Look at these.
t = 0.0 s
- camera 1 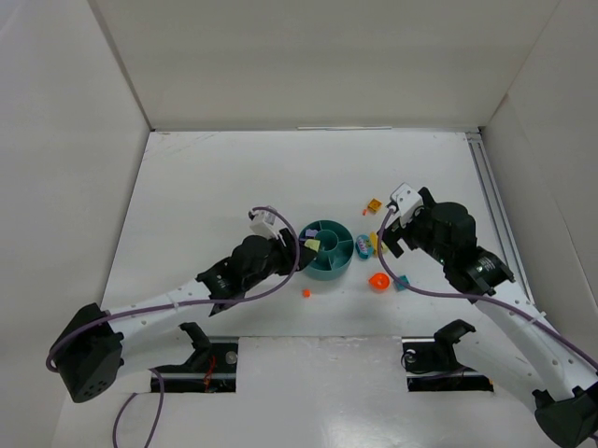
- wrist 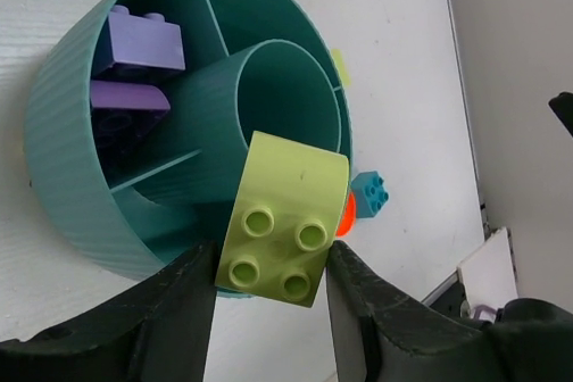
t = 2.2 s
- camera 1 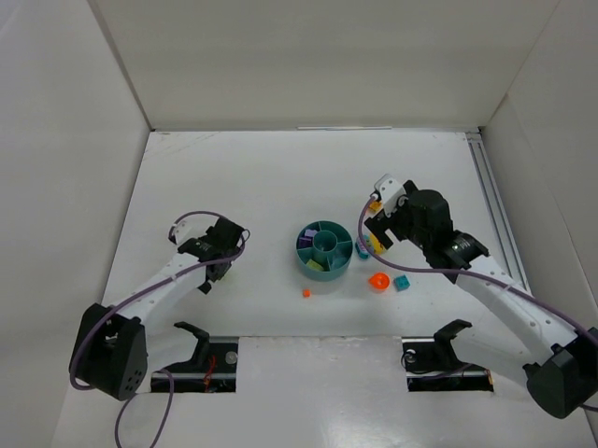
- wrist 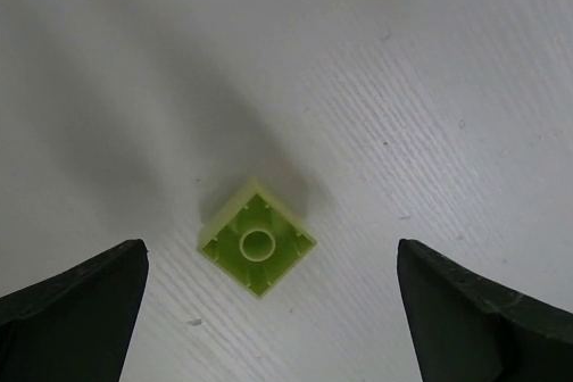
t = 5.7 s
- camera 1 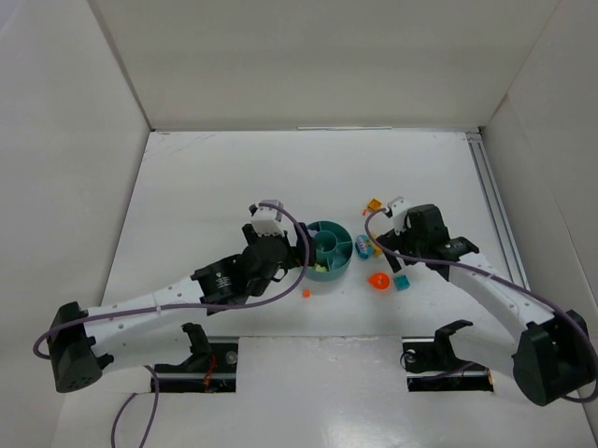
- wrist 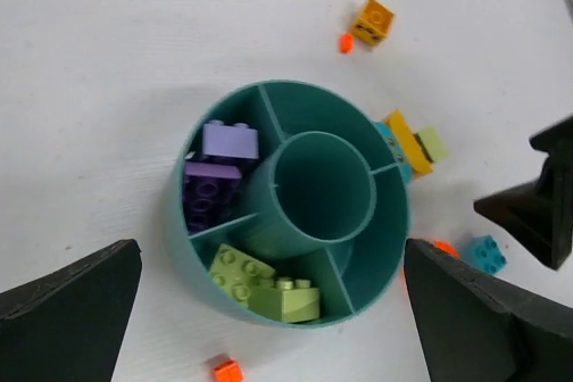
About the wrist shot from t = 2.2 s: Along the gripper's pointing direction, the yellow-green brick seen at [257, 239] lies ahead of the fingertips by 1.2cm.
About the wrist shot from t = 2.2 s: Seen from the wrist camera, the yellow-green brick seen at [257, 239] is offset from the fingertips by 0.5cm to the left.
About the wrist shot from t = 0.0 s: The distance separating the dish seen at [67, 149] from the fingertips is 7.8cm.
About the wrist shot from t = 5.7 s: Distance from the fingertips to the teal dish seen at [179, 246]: 11.5cm.
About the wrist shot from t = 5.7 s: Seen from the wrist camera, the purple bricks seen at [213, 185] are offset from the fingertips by 3.6cm to the left.
